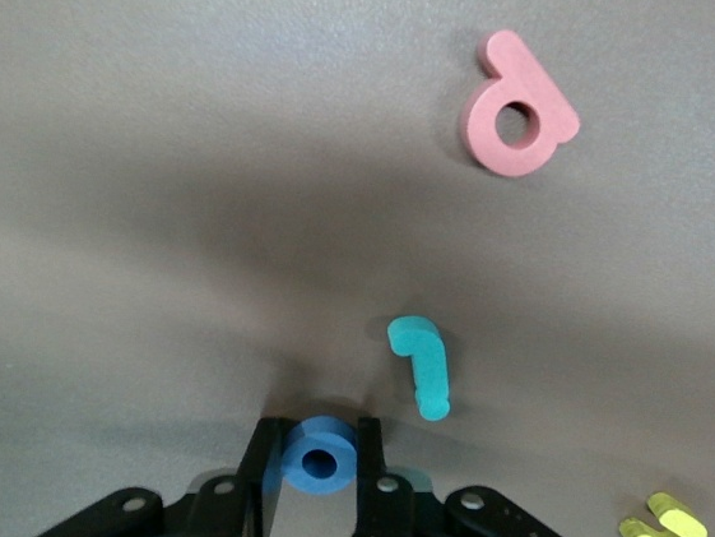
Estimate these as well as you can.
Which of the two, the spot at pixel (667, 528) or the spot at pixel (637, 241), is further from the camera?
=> spot at pixel (667, 528)
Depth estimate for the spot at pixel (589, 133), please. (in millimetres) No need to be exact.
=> 129
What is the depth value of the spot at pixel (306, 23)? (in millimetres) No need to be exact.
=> 115
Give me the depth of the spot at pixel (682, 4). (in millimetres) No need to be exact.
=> 119
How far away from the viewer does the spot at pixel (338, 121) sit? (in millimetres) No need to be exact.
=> 124
